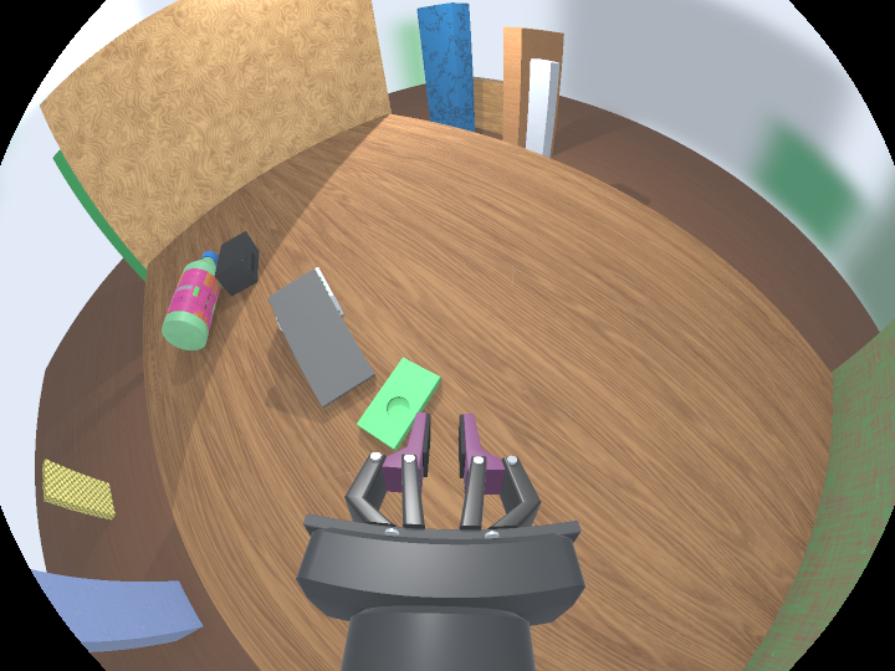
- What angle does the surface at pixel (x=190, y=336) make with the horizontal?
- ~90°.
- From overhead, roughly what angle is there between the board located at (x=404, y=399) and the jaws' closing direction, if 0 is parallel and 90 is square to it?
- ~61°.
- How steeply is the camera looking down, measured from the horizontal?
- ~58°.
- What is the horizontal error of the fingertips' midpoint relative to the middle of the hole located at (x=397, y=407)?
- ~6.0 cm.
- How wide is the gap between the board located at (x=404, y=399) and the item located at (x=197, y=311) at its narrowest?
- ~25.3 cm.
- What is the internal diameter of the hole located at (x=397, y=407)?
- ~2.1 cm.
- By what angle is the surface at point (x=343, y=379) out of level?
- ~21°.
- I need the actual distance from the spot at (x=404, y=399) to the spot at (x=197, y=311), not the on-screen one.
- ~30.0 cm.
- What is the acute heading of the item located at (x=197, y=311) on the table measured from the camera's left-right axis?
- ~76°.
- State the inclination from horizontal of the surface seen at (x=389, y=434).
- ~0°.
